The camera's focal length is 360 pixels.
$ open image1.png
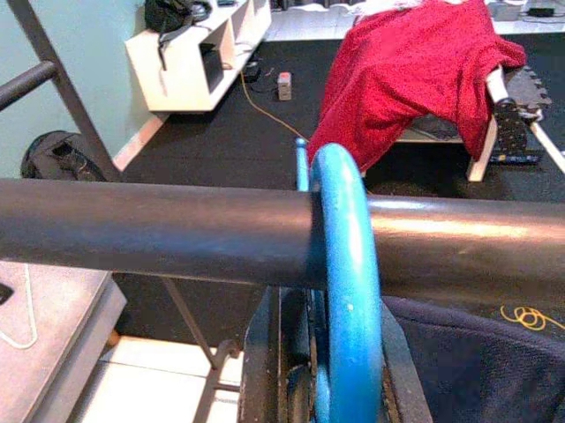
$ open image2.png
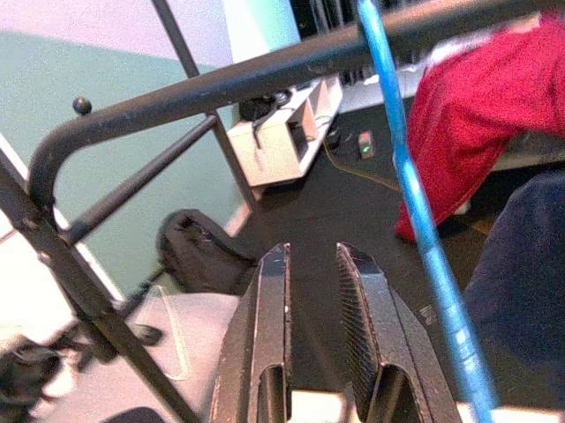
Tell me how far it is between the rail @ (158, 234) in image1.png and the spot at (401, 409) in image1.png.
2.3 in

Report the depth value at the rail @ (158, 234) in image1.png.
3.0 in

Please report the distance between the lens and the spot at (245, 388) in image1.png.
2.6 in

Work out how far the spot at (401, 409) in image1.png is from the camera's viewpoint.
2.6 in

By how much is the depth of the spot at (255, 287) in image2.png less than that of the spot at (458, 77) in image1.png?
40.2 in

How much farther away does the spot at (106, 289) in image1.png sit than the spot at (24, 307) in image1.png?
6.0 in

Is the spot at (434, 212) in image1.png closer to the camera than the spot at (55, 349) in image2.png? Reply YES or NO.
YES

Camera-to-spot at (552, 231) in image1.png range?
2.9 in

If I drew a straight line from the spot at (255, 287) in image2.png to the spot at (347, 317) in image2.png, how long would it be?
1.0 in

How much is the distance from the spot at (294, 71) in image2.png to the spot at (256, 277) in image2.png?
4.0 in

